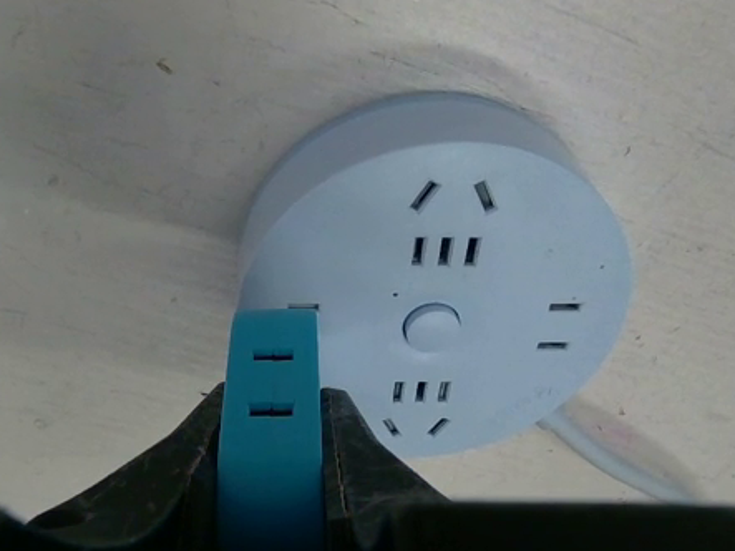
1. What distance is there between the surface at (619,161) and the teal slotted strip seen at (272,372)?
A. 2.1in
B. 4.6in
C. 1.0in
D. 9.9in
B.
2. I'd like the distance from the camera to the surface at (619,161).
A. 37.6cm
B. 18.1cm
B.
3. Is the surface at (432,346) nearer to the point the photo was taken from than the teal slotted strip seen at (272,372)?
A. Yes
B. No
B.
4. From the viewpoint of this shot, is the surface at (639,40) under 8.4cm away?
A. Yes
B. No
B.
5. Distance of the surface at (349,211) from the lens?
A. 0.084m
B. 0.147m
B.
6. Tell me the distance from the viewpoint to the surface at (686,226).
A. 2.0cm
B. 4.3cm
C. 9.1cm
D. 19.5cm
D.
